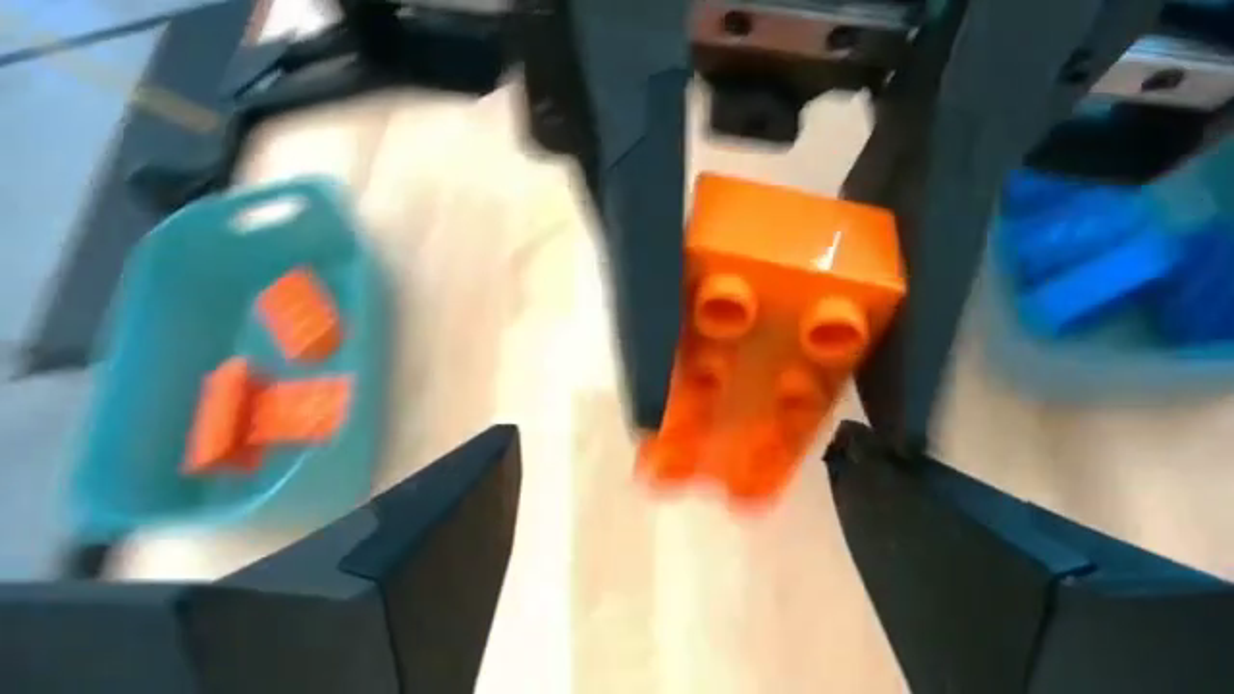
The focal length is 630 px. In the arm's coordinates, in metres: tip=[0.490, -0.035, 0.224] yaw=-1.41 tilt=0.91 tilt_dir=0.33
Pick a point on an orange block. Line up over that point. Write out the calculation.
Orange block: pixel (795, 266)
Spot straight below the gripper: (679, 461)
Gap right in the picture ≈ 0.022 m
Gap up in the picture ≈ 0.015 m
Picture right, in the arm's axes = (cos(yaw), sin(yaw)) = (cos(-1.41), sin(-1.41)) = (0.160, -0.987)
Picture up, in the arm's axes = (-sin(yaw), cos(yaw)) = (0.987, 0.160)
Move = gap right * picture right + gap up * picture up = 0.022 * (0.160, -0.987) + 0.015 * (0.987, 0.160) = (0.018, -0.019) m
Goal = tip + move = (0.490, -0.035) + (0.018, -0.019) = (0.508, -0.054) m
Length of the move = sqrt(0.018^2 + (-0.019)^2) = 0.026 m
Lined up to begin with (within 0.02 m)? 0.026 >= 0.02, so no
